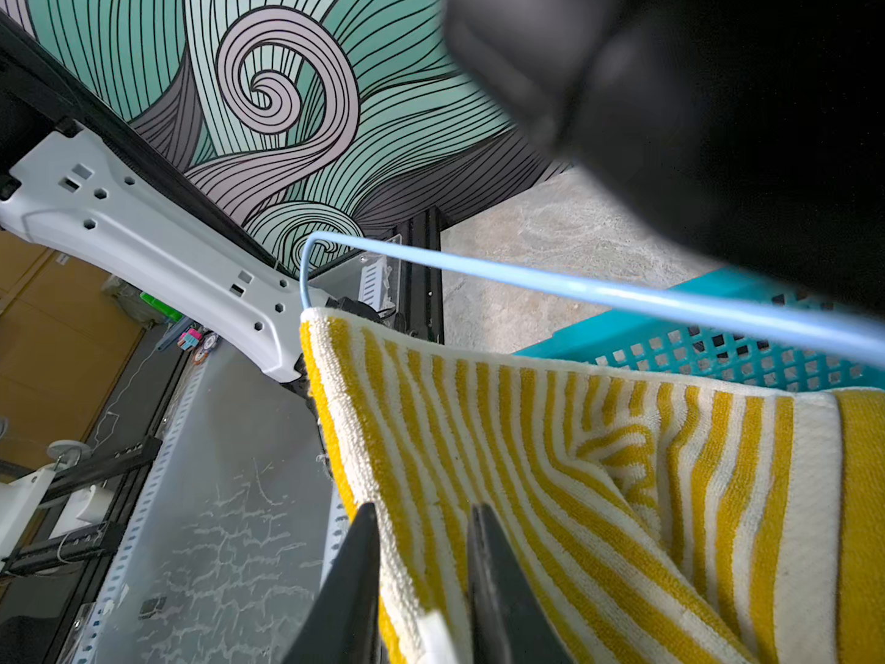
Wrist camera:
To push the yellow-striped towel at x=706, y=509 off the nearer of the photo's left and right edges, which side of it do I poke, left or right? left
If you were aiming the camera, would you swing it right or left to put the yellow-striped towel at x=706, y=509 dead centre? right
